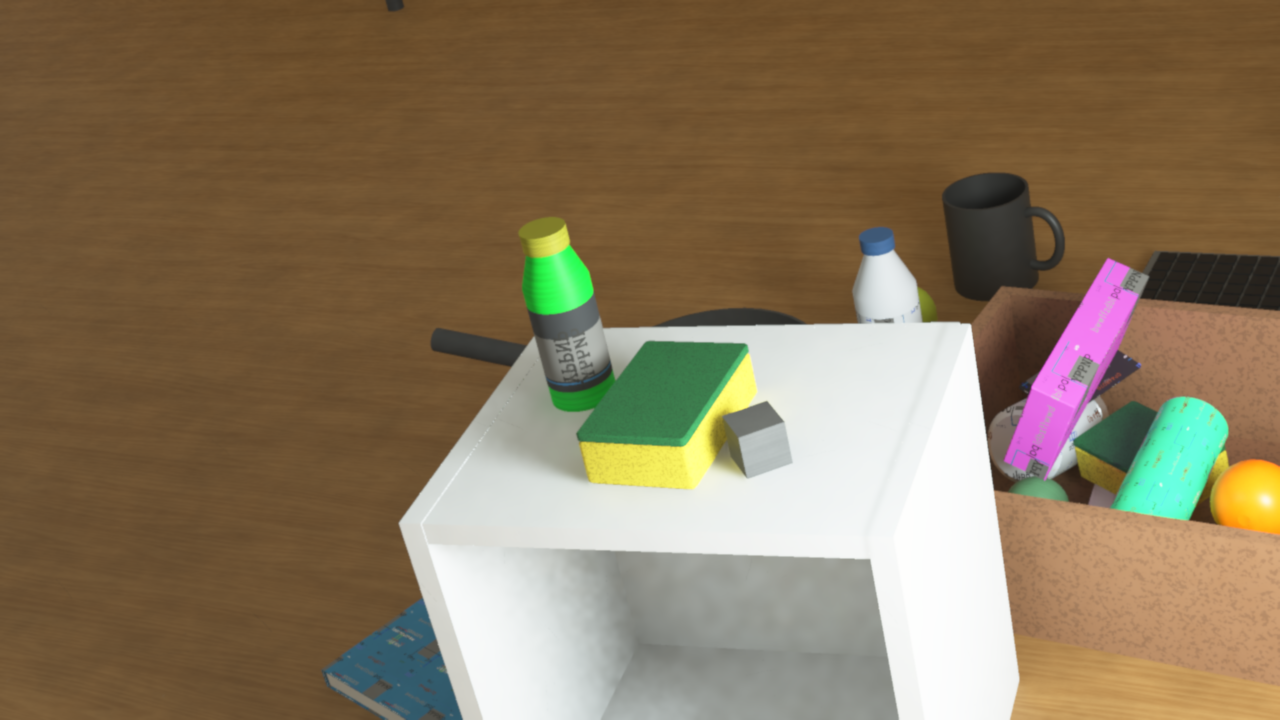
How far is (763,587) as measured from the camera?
1362 millimetres

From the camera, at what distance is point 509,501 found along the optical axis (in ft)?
3.67

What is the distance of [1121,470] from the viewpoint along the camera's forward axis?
1.43 m

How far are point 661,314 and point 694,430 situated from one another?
2.825ft

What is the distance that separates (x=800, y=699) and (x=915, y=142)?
3.307ft

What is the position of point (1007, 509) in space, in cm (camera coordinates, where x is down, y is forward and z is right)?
(10.7, 131.6, 26.2)

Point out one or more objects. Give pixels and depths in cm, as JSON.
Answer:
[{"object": "box", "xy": [1075, 369], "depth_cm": 138.0}, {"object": "bottle", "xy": [564, 317], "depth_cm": 116.3}]

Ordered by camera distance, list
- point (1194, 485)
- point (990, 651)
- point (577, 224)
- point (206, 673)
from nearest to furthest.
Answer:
point (990, 651), point (1194, 485), point (206, 673), point (577, 224)

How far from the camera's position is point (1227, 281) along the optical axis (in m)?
1.73

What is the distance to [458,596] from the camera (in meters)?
1.16

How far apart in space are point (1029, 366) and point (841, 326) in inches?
17.00

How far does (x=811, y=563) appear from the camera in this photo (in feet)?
4.38

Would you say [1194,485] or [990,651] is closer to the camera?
[990,651]

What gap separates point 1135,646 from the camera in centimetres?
131.9

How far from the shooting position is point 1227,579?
1245mm

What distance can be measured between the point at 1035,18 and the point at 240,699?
1.47 meters

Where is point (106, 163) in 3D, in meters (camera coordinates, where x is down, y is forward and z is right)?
(-0.290, 2.721, -0.786)

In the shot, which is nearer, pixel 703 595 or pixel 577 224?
pixel 703 595
